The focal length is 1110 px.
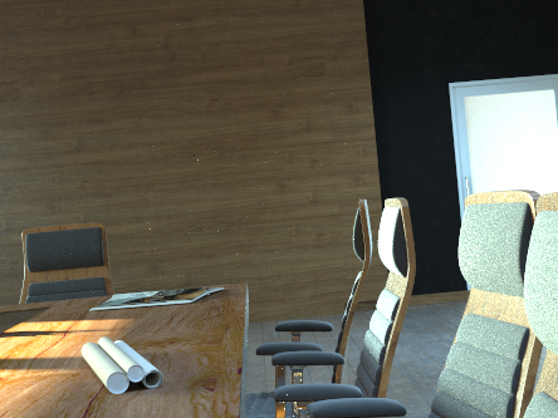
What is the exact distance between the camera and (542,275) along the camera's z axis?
137cm

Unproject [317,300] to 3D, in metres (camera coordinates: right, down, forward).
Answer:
(0.38, 0.89, 10.83)

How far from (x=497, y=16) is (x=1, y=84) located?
4.87 m

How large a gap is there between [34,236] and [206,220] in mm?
5477

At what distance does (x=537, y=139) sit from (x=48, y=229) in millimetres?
6782

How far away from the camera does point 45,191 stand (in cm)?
1076

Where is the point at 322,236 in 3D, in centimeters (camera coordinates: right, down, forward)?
(42, 27, 1083)

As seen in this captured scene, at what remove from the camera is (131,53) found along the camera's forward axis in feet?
35.4

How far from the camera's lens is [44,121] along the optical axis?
424 inches

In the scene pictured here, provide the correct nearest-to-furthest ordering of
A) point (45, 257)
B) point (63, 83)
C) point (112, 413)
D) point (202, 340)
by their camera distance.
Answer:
1. point (112, 413)
2. point (202, 340)
3. point (45, 257)
4. point (63, 83)

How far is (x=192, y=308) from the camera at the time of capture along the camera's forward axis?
3920 mm

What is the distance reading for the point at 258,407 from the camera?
3969mm

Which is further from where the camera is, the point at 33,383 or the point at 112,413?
the point at 33,383

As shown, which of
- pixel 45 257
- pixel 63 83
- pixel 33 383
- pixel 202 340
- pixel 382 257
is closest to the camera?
pixel 33 383

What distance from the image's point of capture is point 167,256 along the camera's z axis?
10.8 m

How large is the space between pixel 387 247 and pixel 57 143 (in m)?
8.17

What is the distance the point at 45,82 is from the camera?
35.3 feet

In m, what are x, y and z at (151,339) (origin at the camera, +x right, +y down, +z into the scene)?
(-0.35, 0.36, 3.07)

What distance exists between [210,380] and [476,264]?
60 cm

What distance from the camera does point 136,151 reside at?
10782 millimetres

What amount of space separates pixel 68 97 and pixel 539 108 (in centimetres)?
463

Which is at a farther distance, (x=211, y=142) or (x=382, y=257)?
(x=211, y=142)

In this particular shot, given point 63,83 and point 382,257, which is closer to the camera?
point 382,257
